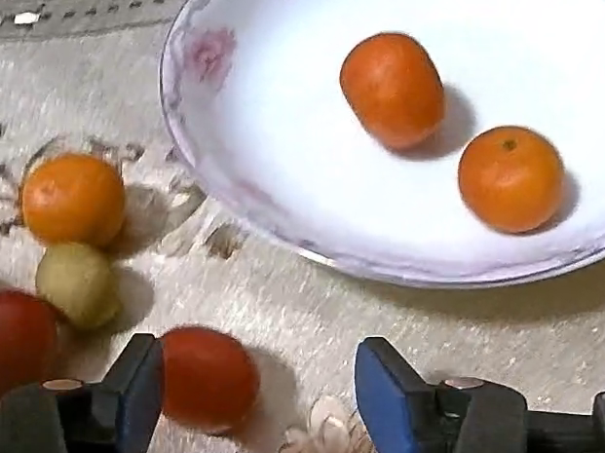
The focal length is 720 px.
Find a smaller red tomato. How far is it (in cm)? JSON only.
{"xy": [210, 373], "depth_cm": 17.1}
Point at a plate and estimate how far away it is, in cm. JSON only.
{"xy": [547, 25], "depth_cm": 25.0}
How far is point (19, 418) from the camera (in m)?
0.08
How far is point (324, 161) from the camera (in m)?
0.23
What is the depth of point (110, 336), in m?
0.21
